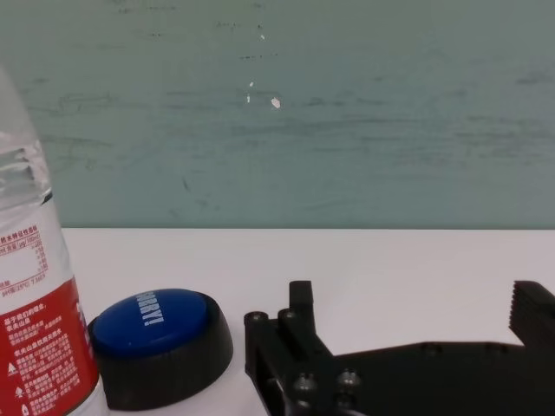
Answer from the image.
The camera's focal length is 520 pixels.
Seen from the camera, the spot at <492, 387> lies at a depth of 0.11 m.
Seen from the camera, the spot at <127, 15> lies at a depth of 0.49 m.
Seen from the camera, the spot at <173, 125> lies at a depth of 0.52 m.
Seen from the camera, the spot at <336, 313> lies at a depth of 0.36 m.
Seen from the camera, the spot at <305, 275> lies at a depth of 0.42 m.
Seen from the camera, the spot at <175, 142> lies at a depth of 0.53 m.
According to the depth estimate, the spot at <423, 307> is 0.35 m from the camera.
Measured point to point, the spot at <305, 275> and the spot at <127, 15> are 0.30 m apart.
